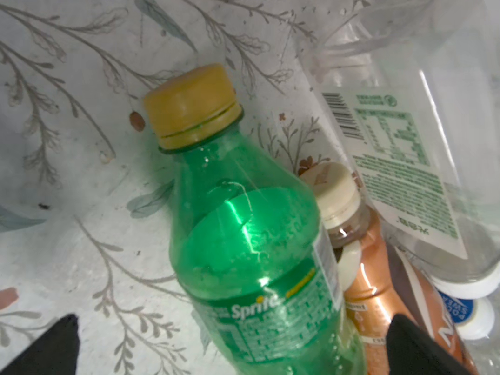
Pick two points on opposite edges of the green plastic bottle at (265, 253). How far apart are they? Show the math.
True span: about 5.4 cm
Edge pixels: (179, 283), (326, 233)
Span in the image = sqrt((326 - 179)^2 + (283 - 233)^2) = 155 px
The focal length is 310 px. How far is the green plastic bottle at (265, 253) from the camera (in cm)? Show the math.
Distance from the camera = focal length * true span / span in the image = 310 * 5.4 / 155 = 10.8 cm
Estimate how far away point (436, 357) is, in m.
0.07
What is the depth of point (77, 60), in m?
0.12
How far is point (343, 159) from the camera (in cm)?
18.3
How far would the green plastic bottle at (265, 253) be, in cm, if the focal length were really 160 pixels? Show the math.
Distance from the camera = focal length * true span / span in the image = 160 * 5.4 / 155 = 5.6 cm
